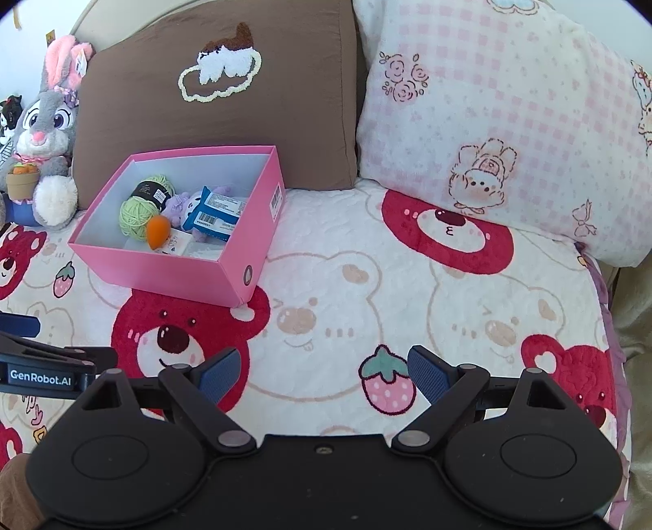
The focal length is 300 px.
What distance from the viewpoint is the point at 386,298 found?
0.381 m

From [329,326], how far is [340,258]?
0.335 ft

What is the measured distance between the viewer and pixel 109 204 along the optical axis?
15.92 inches

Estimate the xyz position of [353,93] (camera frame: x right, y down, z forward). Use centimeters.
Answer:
(4.5, -28.3, 39.2)

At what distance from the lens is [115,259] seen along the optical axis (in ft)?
1.100

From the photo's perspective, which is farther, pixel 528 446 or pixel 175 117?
pixel 175 117

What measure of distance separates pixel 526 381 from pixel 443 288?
0.324 meters

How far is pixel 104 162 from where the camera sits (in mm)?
452

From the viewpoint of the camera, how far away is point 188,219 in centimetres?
40.2

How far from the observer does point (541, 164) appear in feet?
1.136

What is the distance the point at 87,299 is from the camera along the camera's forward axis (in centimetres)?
39.8

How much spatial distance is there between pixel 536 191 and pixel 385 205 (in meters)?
0.255

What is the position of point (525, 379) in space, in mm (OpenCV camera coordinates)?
(64, 30, 77)

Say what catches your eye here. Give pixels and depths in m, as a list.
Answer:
- brown pillow [212,106]: 0.386 m

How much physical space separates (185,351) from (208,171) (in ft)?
0.933

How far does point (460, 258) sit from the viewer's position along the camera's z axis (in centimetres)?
41.0

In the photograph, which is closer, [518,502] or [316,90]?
[518,502]

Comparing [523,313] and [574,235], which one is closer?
[523,313]
